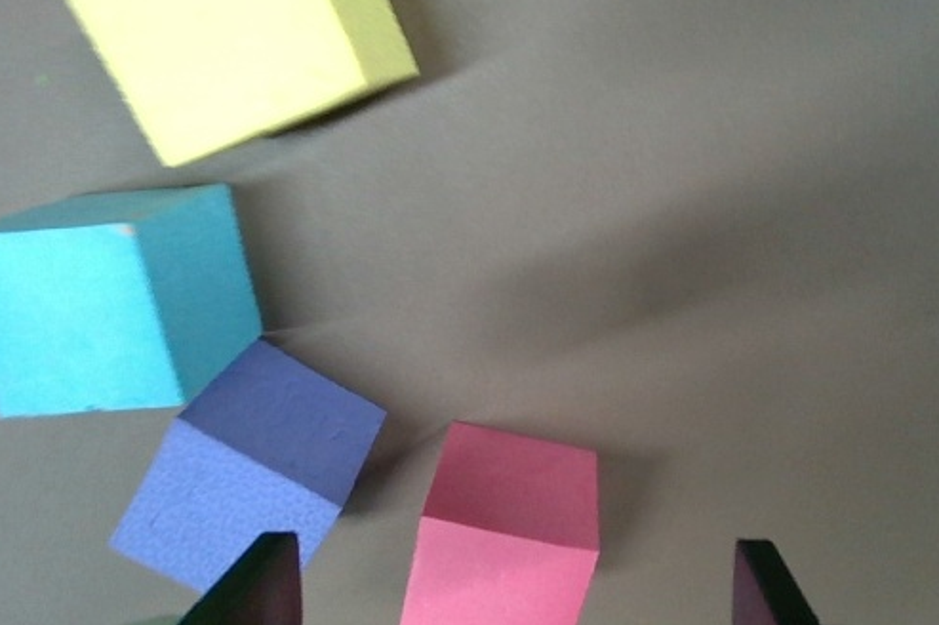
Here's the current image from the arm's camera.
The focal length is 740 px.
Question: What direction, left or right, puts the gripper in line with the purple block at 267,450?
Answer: Easy: left.

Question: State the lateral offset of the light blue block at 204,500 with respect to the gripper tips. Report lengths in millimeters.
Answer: Looks like 105 mm left.

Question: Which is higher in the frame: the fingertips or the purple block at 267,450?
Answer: The purple block at 267,450 is higher in the frame.

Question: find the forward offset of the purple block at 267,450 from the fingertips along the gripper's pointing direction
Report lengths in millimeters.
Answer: Still 74 mm.

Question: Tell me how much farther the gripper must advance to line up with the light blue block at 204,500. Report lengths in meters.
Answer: About 0.071 m.

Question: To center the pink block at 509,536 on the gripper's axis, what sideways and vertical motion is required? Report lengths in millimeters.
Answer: Go 8 mm left and 22 mm down.

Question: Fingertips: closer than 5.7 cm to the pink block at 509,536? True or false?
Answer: False.

